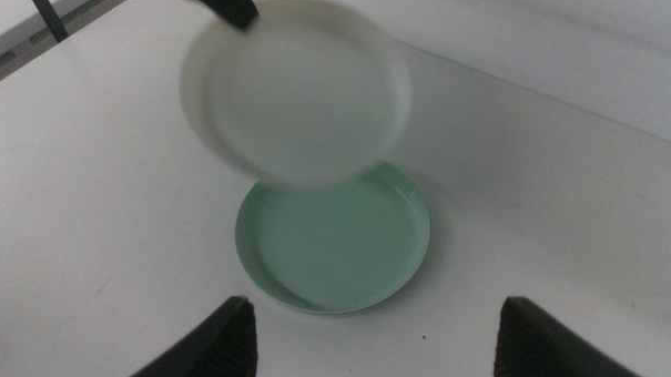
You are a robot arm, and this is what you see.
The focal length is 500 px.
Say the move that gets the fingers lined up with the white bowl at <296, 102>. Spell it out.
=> Left two inches; up zero inches
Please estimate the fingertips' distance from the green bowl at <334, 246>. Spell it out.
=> Fourteen inches
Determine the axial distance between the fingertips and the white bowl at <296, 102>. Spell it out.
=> Thirteen inches
